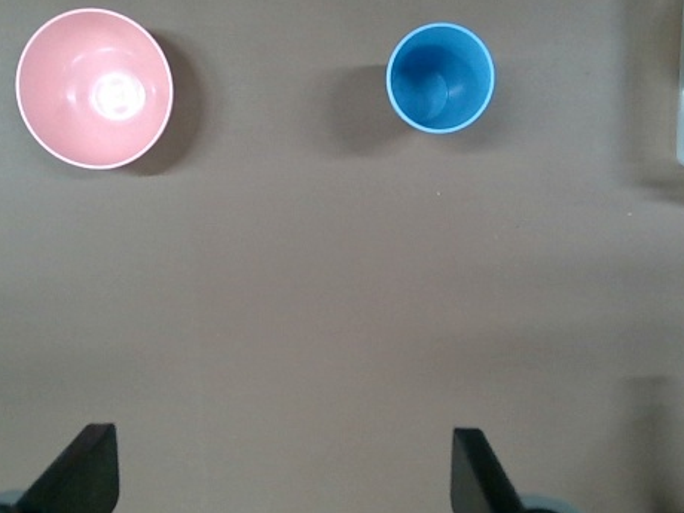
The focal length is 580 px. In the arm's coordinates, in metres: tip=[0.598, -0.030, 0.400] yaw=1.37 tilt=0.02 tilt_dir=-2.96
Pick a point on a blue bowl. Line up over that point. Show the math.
Blue bowl: at (440, 72)
Where the gripper would land: (316, 253)
Error right in the picture ≈ 0.117 m
Error up in the picture ≈ 0.169 m
Picture right, in the arm's axes = (cos(yaw), sin(yaw)) = (cos(1.37), sin(1.37)) = (0.199, 0.980)
Picture up, in the arm's axes = (-sin(yaw), cos(yaw)) = (-0.980, 0.199)
Move = error right × picture right + error up × picture up = 0.117 × (0.199, 0.980) + 0.169 × (-0.980, 0.199) = (-0.142, 0.148) m
Target = tip + move = (0.598, -0.030) + (-0.142, 0.148) = (0.456, 0.118) m
Distance to move = √((-0.142)² + 0.148²) = 0.205 m
Already lined up (within 0.02 m)? 0.205 ≥ 0.02, so no
